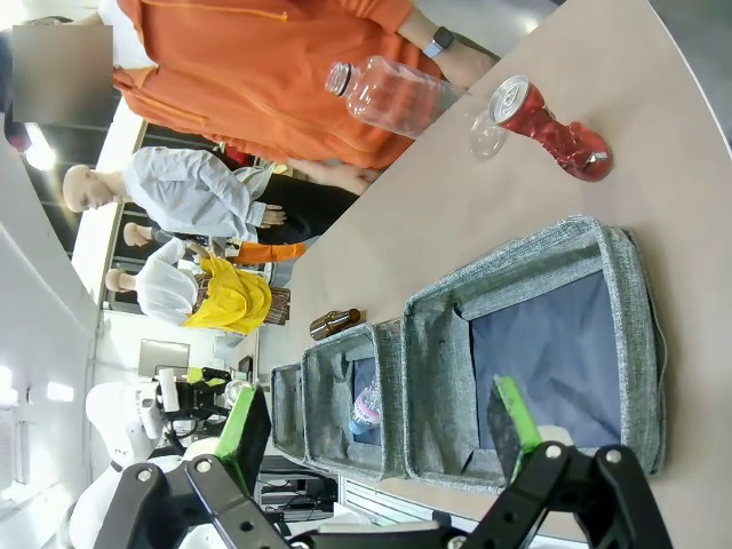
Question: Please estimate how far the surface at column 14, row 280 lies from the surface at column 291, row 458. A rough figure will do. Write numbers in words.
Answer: two hundred eighty-four centimetres

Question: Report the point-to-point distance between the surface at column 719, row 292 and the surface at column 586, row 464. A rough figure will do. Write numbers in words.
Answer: twenty-six centimetres

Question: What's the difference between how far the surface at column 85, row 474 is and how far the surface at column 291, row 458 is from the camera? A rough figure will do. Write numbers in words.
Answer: two hundred eighty-five centimetres

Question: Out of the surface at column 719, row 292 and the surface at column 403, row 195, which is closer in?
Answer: the surface at column 719, row 292

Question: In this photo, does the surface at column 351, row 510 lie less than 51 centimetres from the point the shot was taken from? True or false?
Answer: false

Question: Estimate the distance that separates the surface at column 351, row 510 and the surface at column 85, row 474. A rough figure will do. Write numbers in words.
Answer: four hundred fifty-seven centimetres

